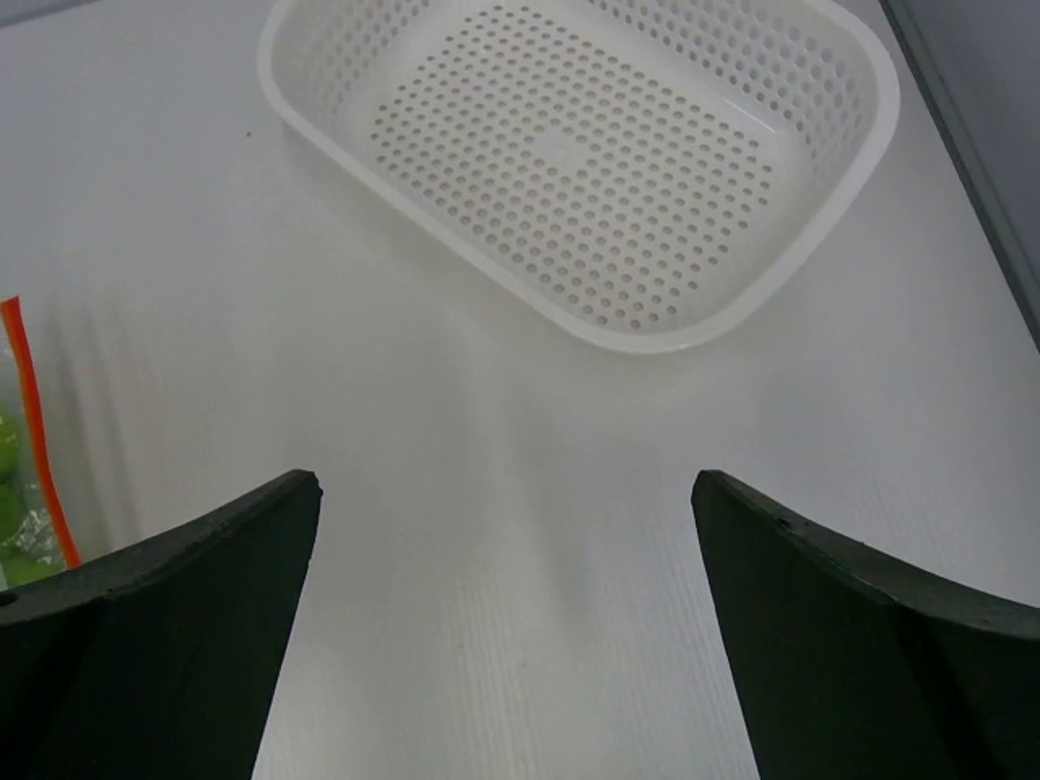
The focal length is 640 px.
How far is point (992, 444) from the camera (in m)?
0.359
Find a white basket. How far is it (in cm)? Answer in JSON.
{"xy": [637, 161], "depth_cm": 42.9}
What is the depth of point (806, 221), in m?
0.337
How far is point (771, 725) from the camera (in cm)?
10.5
